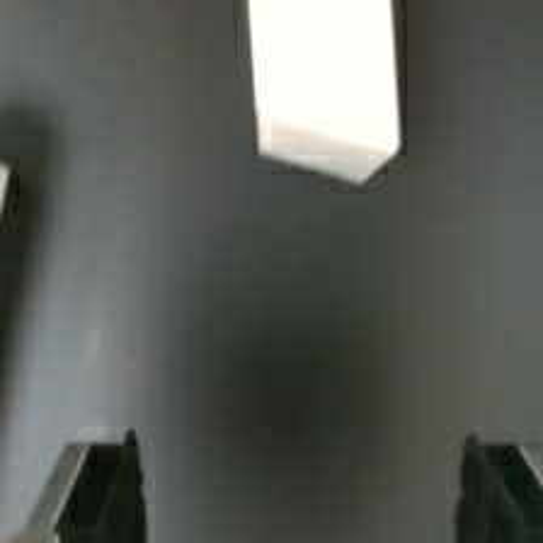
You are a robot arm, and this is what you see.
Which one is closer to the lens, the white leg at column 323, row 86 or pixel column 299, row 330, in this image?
white leg at column 323, row 86
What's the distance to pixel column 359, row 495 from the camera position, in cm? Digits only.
12.8
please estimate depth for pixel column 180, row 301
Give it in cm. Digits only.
12.7
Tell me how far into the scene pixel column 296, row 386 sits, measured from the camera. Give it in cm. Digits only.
12.8
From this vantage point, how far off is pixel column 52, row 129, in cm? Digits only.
12.6
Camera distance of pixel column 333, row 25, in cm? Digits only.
9.5
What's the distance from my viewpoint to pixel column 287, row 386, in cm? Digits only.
12.8
